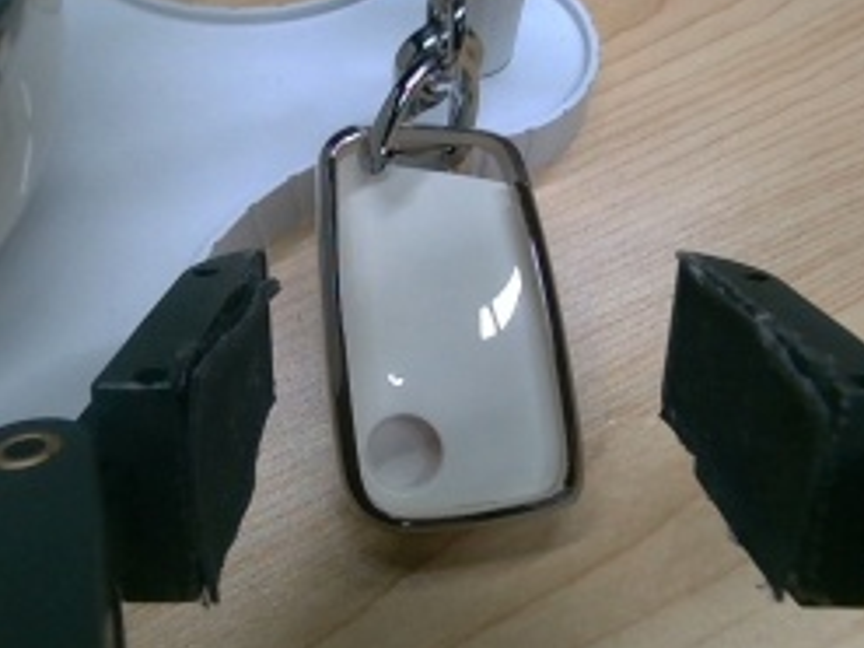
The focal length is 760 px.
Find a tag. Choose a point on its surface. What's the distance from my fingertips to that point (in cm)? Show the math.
Where the fingertips would meet: pixel (468, 310), depth ≈ 11.2 cm
Tag: pixel (445, 352), depth ≈ 12.6 cm
Ahead = object depth - fingertip depth = 12.6 - 11.2 = 1.4 cm
Right of the fingertips ≈ -0.2 cm
Down from the fingertips ≈ 0.8 cm
Straight-line distance = √(ahead² + right² + down²) = √(1.4² + (-0.2)² + 0.8²) = 1.6 cm
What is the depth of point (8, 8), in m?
0.10
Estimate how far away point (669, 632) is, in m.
0.12
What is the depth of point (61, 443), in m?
0.07
